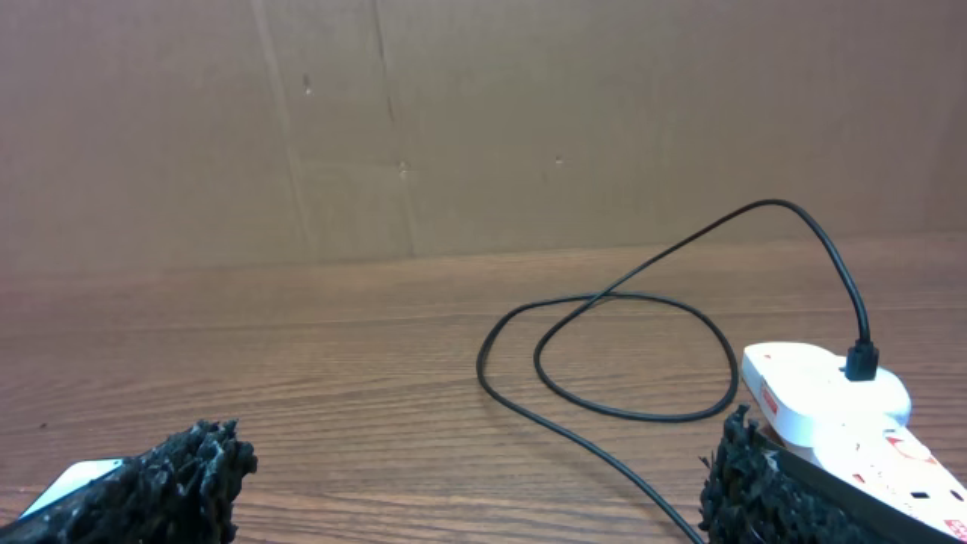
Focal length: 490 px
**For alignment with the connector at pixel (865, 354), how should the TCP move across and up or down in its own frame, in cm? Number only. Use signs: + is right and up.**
[21.5, -8.4]

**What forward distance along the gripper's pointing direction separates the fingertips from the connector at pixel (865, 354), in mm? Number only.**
157

